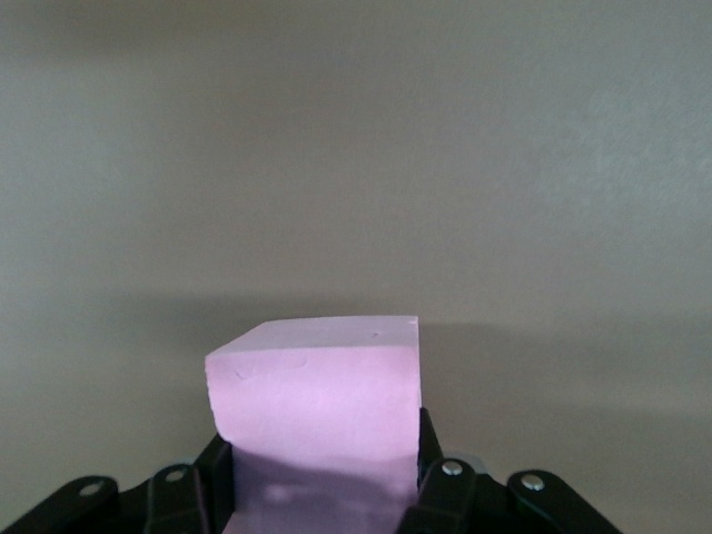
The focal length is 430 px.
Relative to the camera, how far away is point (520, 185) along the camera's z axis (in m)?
0.230

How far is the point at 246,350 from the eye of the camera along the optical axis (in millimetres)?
122

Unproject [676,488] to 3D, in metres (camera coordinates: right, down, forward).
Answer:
(0.169, 0.117, 0.227)

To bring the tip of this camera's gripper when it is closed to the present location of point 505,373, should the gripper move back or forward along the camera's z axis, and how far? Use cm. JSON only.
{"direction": "forward", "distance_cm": 7.5}

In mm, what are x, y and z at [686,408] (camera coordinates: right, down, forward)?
(170, 72, 220)

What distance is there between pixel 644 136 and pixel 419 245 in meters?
0.127

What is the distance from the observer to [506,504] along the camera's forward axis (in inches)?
4.15

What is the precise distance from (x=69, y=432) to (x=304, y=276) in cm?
20.2

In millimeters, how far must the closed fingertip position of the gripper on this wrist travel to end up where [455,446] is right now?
114

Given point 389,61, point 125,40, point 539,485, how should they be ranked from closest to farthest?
point 539,485 → point 389,61 → point 125,40

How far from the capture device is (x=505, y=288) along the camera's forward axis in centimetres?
23.6

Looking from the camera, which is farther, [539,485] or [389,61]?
[389,61]

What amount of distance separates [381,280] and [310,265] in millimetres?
42

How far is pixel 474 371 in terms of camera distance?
0.242m

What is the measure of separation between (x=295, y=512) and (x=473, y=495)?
0.168 ft

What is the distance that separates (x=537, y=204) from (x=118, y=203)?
25.2 cm

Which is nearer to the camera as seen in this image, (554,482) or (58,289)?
(554,482)

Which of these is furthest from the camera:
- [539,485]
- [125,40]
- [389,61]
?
[125,40]

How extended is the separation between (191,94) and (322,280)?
13.8 centimetres

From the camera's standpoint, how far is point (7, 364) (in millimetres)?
292

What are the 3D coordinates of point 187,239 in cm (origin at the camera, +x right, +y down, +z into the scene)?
(-10.6, -1.8, 26.6)

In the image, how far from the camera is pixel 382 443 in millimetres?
119

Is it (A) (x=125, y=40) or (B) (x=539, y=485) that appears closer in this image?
(B) (x=539, y=485)

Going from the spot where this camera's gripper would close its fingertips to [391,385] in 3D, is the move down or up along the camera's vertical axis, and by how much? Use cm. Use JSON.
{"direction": "up", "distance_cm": 2.8}

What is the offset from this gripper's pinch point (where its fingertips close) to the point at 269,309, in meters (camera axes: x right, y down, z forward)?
(-0.043, -0.035, 0.096)

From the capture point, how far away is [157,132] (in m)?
0.264

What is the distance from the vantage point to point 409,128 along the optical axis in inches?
9.39
